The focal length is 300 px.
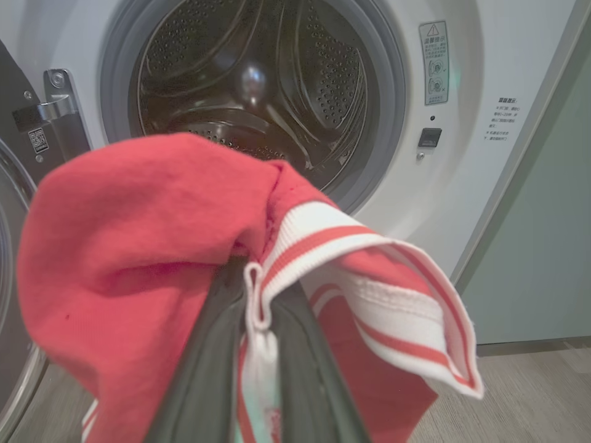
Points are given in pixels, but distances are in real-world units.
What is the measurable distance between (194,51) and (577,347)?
100.1cm

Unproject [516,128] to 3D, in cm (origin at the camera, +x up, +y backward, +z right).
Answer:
(10.2, -34.6, 24.2)

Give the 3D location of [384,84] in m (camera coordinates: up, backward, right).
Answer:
(0.142, -0.318, 0.092)

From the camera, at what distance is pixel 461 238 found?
436mm

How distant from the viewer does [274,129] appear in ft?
1.175

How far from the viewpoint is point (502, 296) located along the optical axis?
21.06 inches

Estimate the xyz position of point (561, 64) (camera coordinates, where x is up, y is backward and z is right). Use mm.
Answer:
(160, -316, 271)

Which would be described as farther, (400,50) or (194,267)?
(400,50)

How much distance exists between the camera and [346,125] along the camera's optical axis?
1.165 feet

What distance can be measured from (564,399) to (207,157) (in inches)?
34.09

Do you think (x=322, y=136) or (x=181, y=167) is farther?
(x=322, y=136)

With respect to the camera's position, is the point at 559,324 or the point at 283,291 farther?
the point at 559,324

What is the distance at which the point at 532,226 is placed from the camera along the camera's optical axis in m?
0.447

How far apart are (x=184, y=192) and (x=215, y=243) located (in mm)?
16

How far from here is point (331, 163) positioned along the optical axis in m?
0.378

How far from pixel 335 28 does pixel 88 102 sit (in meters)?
0.264

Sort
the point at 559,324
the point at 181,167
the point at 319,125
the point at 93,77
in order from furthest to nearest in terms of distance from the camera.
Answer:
the point at 559,324, the point at 319,125, the point at 93,77, the point at 181,167

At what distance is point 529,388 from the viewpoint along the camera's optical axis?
2.116ft

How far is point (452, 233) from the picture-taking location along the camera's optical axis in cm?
42.9

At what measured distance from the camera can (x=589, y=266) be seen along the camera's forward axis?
0.521m

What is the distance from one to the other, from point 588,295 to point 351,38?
2.048 feet

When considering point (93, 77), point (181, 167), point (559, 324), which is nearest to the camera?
point (181, 167)

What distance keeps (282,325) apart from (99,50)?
1.074 feet
